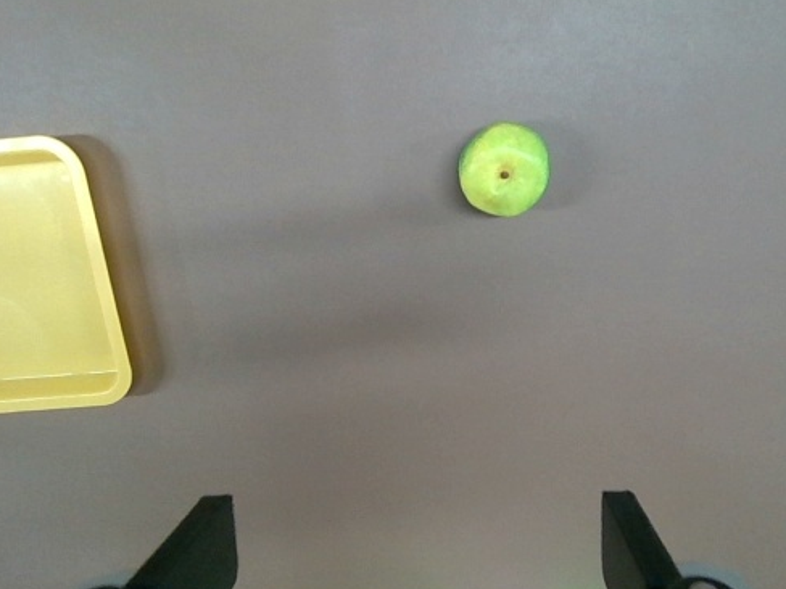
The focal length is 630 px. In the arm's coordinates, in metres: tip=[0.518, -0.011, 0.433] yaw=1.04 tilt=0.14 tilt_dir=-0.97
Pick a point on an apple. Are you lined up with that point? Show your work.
Apple: pixel (504, 169)
Where the gripper would land: (471, 228)
Error right in the image ≈ 0.030 m
Error up in the image ≈ 0.059 m
Image right, in the arm's axes = (cos(yaw), sin(yaw)) = (cos(1.04), sin(1.04)) = (0.506, 0.862)
Image up, in the arm's axes = (-sin(yaw), cos(yaw)) = (-0.862, 0.506)
Move = error right × image right + error up × image up = 0.030 × (0.506, 0.862) + 0.059 × (-0.862, 0.506) = (-0.036, 0.056) m
Goal = tip + move = (0.518, -0.011) + (-0.036, 0.056) = (0.482, 0.045) m
Length of the move = √((-0.036)² + 0.056²) = 0.067 m
Lined up (within 0.02 m)? 0.067 ≥ 0.02, so no
